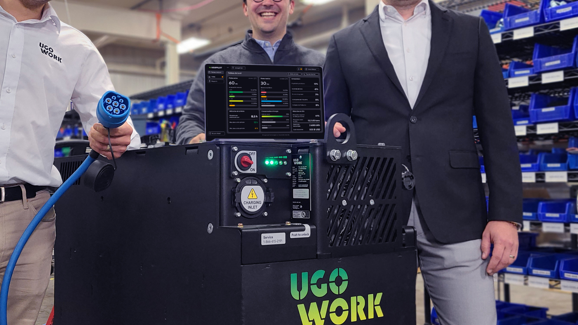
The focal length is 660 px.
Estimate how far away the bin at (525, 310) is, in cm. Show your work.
Opposite edges: (496, 309), (548, 308)
Physical span: about 21.7 cm
Apparent span = sqrt((548 - 496)^2 + (309 - 308)^2) = 52 px
Distance = focal length * physical span / apparent span = 660 * 21.7 / 52 = 275.4 cm
